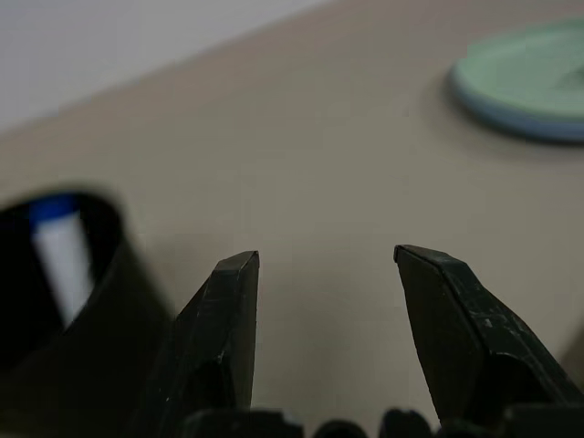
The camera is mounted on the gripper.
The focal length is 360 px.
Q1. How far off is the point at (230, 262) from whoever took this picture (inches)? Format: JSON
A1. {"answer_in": 3.5}

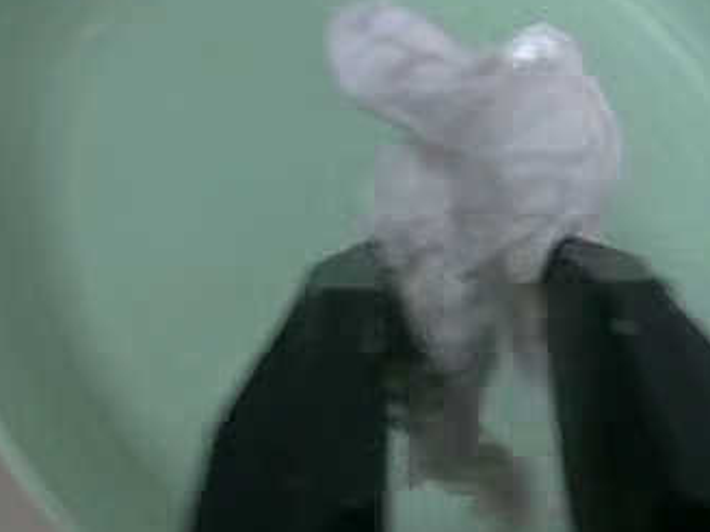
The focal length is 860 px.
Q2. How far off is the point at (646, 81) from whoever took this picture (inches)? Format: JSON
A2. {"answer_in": 9.1}

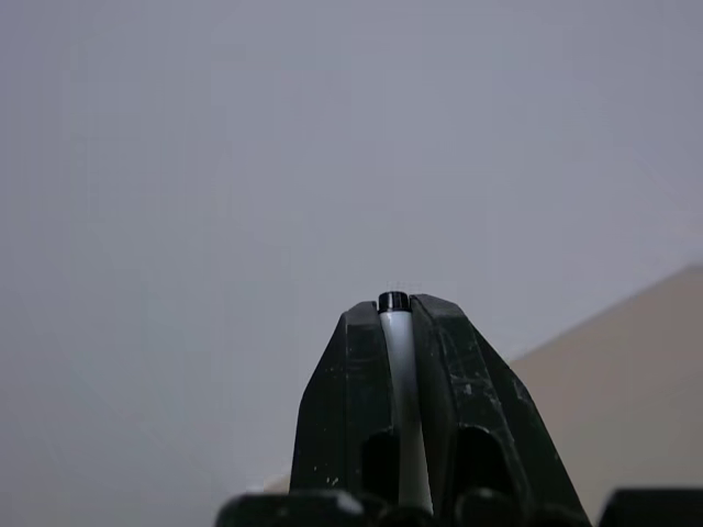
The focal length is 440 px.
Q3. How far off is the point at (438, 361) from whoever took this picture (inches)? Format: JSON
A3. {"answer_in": 2.7}

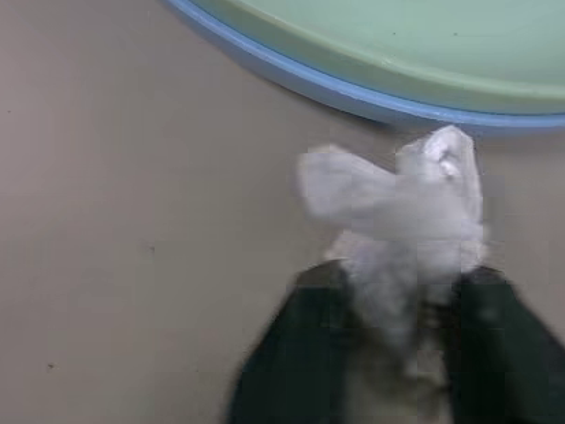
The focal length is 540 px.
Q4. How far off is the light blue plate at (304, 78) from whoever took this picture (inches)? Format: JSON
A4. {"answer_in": 4.2}

